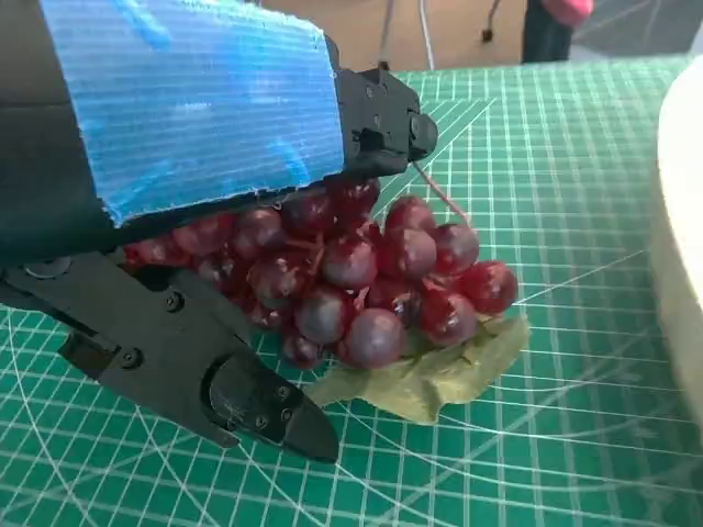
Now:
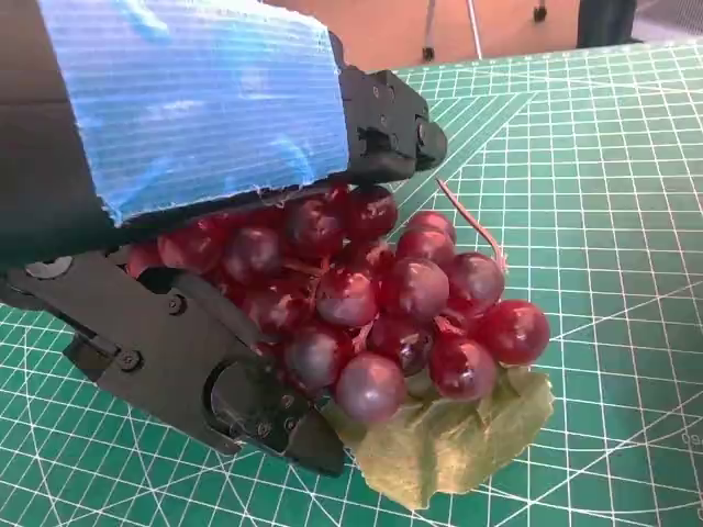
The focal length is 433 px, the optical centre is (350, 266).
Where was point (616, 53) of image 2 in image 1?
[561, 68]
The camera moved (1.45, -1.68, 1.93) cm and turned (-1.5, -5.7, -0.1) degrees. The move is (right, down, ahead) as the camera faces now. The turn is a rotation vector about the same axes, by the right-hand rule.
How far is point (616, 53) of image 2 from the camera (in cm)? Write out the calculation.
Same point in image 1: (561, 68)
Lens distortion: small
With the camera's turn undone = (561, 68) rotated by (1.5, 5.7, 0.1) degrees = (621, 43)
Disparity in y = 43 - 53 = -10 px
Pixels from centre = 43 - 266 = -223 px
Depth = (focal length * move down - pixels from centre * move ahead) / disparity = (433 * (-1.68) - (-223) * 1.93) / (-10) = (-727.44 - (-430.39)) / (-10) = -297.05 / (-10) = 29.7 cm
